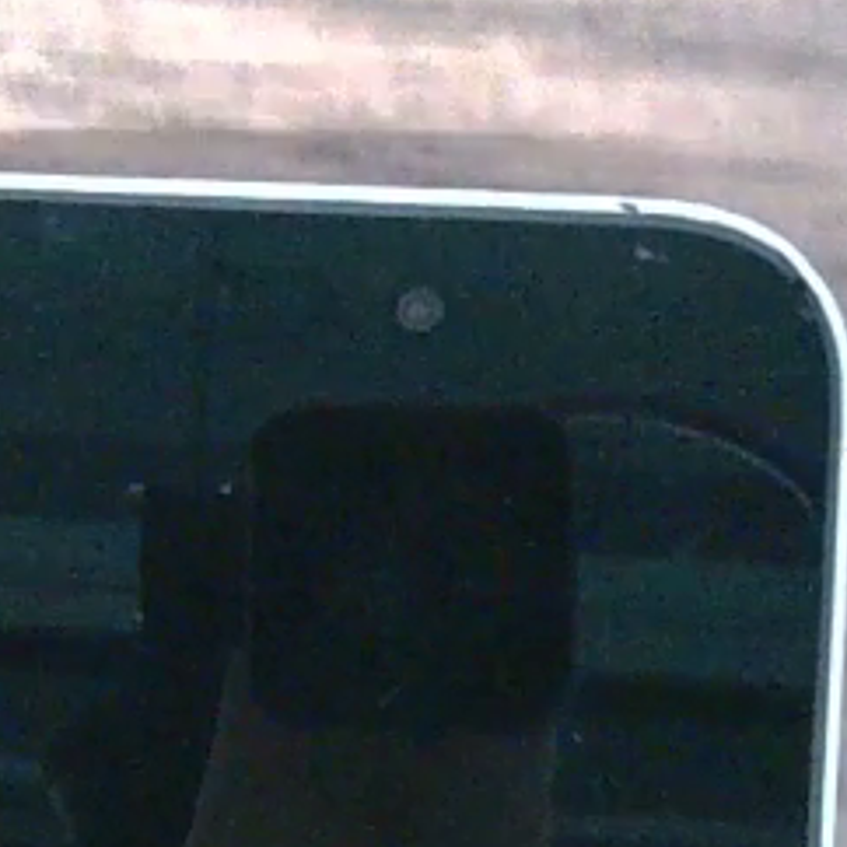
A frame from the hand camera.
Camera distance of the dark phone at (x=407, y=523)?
Looks like 9.0 cm.
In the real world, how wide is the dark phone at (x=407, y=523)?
2.1 cm or so.
